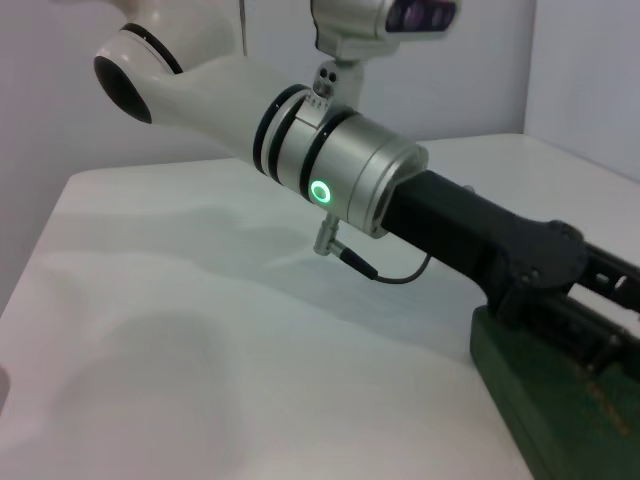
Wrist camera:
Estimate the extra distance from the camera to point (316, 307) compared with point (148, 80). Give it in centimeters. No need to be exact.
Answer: 11cm
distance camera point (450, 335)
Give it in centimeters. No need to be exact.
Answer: 42cm
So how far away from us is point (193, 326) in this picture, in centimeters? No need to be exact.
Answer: 43cm
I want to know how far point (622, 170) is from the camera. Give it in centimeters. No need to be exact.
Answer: 70cm
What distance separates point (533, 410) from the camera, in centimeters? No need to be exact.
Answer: 31cm
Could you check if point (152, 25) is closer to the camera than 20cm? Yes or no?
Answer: no
